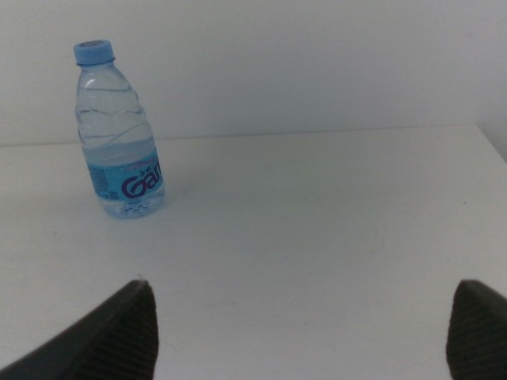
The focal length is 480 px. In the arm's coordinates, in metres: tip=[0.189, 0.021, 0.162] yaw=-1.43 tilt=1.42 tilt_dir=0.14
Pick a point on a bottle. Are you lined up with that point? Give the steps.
Bottle: pixel (114, 130)
Where the gripper would land, going straight down: below the picture
Offset right in the picture ~ -0.158 m
Offset up in the picture ~ 0.321 m
Picture right, in the arm's axes = (cos(yaw), sin(yaw)) = (cos(-1.43), sin(-1.43)) = (0.140, -0.990)
Picture up, in the arm's axes = (-sin(yaw), cos(yaw)) = (0.990, 0.140)
Move = offset right * picture right + offset up * picture up = -0.158 * (0.140, -0.990) + 0.321 * (0.990, 0.140) = (0.296, 0.201) m
New position = tip + move = (0.189, 0.021) + (0.296, 0.201) = (0.485, 0.222) m
Distance to move = sqrt(0.296**2 + 0.201**2) = 0.358 m
Lined up (within 0.02 m)? 0.358 >= 0.02, so no
